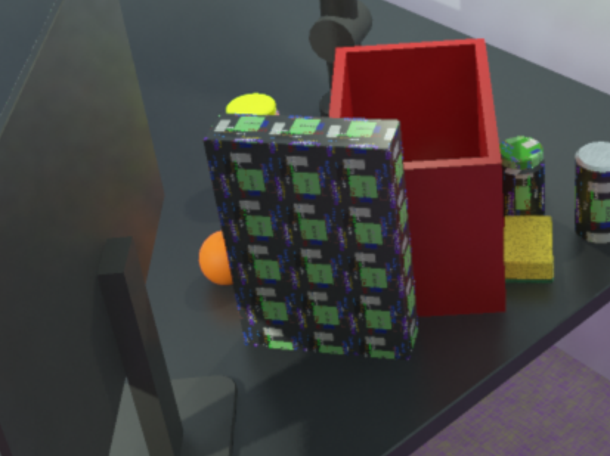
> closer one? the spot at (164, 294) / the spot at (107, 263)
The spot at (107, 263)
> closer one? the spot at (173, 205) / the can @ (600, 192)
The can @ (600, 192)
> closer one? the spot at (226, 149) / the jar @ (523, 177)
The spot at (226, 149)
